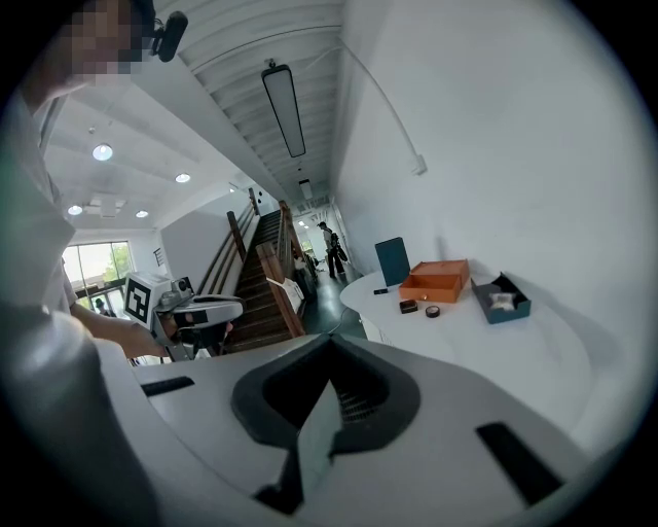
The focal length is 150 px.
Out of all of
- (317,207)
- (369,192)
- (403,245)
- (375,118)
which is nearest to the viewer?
(403,245)

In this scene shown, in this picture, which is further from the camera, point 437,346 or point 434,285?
point 434,285

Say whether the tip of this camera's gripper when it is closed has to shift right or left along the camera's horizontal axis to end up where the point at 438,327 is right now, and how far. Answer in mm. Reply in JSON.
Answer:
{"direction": "right", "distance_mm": 333}

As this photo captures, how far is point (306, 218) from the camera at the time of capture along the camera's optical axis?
3909 millimetres

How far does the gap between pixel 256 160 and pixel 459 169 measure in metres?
2.264

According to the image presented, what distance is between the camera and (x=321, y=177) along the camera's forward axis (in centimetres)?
339.3

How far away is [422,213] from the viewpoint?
83.7 cm

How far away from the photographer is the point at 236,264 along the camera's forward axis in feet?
10.365

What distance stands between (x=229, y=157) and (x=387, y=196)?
1785mm

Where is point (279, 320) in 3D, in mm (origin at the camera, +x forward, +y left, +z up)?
(2072, 727, -835)

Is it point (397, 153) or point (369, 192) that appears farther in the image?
point (369, 192)

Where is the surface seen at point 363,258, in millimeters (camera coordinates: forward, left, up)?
(2820, -607, 53)

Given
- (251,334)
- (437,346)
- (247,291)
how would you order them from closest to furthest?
(437,346), (251,334), (247,291)

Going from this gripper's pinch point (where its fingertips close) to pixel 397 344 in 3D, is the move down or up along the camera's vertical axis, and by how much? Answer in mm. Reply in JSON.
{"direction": "down", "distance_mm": 190}

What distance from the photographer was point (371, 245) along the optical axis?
2094 mm

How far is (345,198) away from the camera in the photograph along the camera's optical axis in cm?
257.1

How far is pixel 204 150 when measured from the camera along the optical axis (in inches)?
72.37

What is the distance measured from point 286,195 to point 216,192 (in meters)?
1.720

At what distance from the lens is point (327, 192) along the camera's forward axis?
3.702 metres

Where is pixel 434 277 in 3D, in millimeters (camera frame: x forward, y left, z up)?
(608, -456, -69)

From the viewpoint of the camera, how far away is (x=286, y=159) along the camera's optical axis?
221.9 cm

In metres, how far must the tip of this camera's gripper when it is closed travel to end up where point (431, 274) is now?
0.681

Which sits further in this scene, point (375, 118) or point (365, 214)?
point (365, 214)

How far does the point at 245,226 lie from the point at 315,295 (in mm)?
2555

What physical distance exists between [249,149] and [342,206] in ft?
6.481

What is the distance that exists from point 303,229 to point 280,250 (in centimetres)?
185.4

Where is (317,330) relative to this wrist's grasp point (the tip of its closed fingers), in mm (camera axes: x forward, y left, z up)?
(1966, 178, -916)
